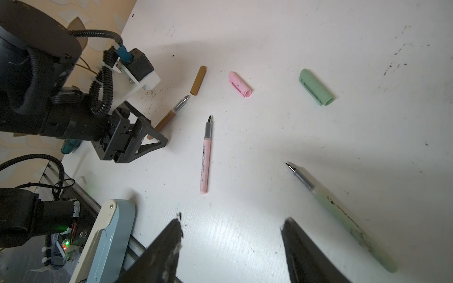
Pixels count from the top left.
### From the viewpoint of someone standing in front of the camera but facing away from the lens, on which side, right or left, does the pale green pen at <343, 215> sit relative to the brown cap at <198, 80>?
Right.

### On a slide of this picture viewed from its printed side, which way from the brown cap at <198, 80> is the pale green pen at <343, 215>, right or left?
Right.

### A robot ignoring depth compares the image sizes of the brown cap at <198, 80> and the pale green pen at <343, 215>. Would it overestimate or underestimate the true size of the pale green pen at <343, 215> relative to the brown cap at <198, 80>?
Overestimate.

